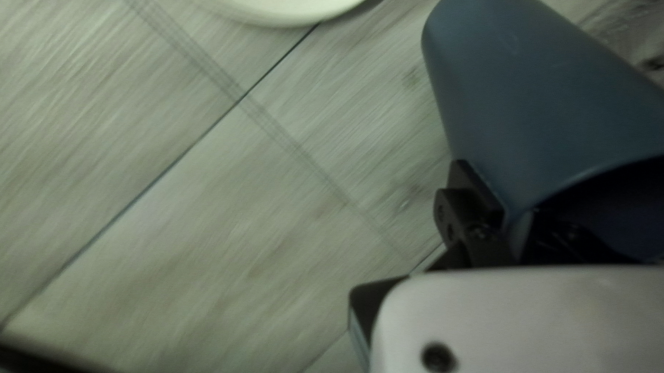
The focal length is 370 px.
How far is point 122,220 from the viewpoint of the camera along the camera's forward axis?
310 millimetres

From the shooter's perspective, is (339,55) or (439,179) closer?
(339,55)

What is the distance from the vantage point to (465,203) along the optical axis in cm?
13.8

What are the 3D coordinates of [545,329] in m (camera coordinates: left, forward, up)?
(-0.041, 0.071, -0.027)

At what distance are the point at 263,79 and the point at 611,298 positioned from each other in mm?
285

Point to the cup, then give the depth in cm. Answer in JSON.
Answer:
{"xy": [533, 104], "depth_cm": 12.6}

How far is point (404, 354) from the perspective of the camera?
0.227ft

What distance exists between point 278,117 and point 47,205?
0.19 meters

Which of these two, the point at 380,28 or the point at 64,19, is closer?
the point at 64,19

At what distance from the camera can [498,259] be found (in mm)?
106

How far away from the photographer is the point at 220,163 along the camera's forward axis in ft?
1.07

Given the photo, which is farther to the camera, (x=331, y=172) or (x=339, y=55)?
(x=331, y=172)

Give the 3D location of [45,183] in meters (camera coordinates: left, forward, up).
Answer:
(0.211, 0.277, 0.001)

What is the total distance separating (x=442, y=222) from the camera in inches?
5.73

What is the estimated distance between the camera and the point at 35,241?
0.29m

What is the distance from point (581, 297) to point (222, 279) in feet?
1.12

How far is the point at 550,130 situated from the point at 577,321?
67mm

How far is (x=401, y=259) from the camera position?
46.0 centimetres
